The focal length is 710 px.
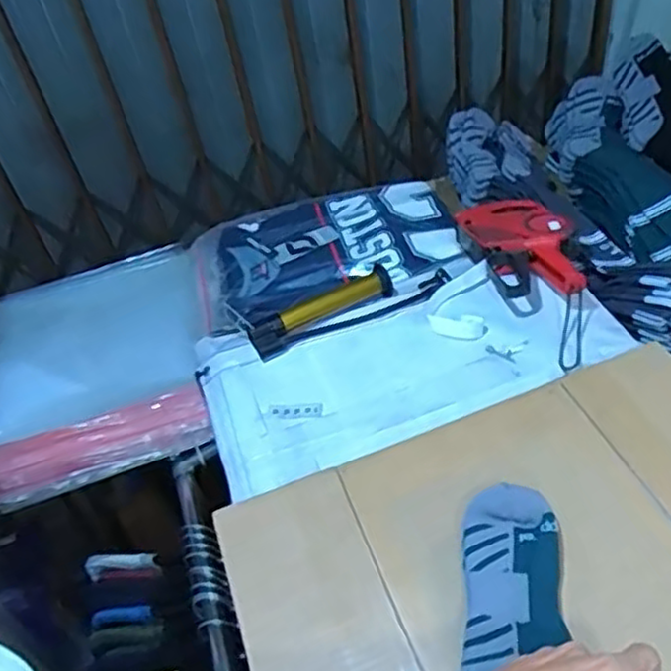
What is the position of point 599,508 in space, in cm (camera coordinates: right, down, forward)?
(24.5, 16.0, 64.0)

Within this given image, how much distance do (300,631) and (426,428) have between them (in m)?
0.245

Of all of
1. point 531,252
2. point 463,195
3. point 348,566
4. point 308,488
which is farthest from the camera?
point 463,195

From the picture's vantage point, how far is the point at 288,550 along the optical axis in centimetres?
65.9

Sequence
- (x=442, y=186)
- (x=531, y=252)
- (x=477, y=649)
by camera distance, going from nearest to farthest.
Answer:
(x=477, y=649) < (x=531, y=252) < (x=442, y=186)

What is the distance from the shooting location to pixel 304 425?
0.769 metres

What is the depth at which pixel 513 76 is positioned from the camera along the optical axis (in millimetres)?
2080

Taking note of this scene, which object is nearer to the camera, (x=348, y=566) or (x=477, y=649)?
(x=477, y=649)

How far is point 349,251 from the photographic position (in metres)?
1.016

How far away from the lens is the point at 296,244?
1039 mm

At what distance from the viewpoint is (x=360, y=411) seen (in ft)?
2.522

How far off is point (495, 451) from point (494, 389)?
8.3 cm

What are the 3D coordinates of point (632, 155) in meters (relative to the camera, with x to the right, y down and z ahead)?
(0.456, -0.275, 1.049)

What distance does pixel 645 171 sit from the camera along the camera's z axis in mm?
1030

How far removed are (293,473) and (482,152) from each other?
2.039 feet

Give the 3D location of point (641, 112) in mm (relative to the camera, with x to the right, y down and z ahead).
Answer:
(474, -345, 1056)

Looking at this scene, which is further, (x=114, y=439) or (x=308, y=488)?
(x=114, y=439)

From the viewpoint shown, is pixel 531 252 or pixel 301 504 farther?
pixel 531 252

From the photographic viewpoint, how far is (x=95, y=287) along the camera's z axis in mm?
1178

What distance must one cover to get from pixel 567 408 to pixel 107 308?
75.6 cm

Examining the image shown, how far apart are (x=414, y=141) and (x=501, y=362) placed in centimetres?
146.3

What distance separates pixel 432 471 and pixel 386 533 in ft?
0.266

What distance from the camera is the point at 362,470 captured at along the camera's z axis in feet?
2.336
